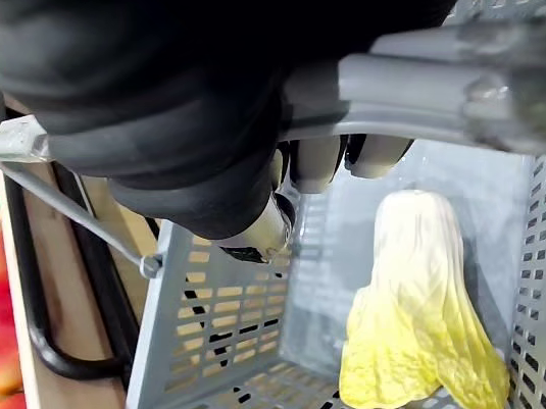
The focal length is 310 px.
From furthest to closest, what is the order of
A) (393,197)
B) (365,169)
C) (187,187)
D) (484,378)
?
(393,197)
(484,378)
(365,169)
(187,187)

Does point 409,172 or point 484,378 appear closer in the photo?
point 484,378

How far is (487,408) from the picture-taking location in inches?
8.10

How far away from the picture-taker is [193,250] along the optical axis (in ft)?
0.81

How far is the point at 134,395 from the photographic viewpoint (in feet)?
0.72

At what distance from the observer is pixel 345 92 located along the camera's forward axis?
0.06 m

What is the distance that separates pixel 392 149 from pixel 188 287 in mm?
198

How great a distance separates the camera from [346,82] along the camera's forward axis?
63 millimetres

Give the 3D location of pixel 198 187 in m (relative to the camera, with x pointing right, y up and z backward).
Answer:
(-0.015, 0.004, -0.062)

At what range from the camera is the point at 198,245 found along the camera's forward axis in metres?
0.25

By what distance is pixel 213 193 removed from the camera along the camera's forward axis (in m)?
0.06

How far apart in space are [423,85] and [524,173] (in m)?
0.27

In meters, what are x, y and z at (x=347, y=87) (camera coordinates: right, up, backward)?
(0.014, 0.023, -0.063)

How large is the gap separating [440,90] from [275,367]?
301 millimetres

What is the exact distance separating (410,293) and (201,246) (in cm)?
17.1

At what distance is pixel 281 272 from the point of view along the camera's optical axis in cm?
32.9

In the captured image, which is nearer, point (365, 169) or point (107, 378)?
point (365, 169)

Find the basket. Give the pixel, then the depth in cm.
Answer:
[216, 317], 26.1 cm
